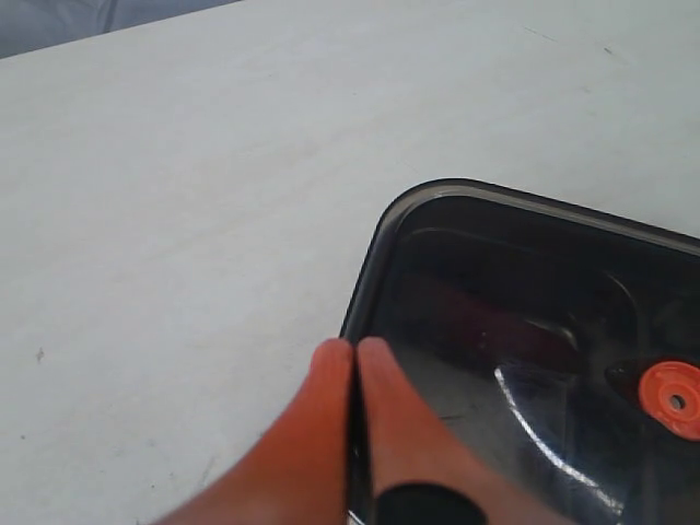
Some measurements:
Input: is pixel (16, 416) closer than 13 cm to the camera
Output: no
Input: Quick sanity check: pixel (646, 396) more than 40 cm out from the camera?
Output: no
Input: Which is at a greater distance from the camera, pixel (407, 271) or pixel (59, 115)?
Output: pixel (59, 115)
